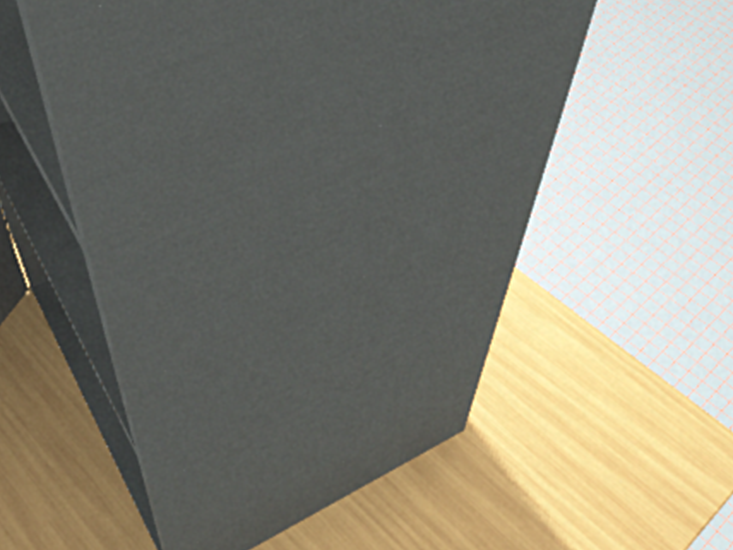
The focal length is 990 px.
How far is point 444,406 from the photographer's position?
797 millimetres

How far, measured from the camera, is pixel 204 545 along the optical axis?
0.735 m

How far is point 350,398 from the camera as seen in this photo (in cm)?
68.2

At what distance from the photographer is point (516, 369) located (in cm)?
90.6

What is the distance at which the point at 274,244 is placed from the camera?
1.599 ft

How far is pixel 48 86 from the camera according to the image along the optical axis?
0.331 meters

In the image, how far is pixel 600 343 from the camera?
0.928 meters

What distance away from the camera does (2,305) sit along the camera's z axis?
0.879 meters
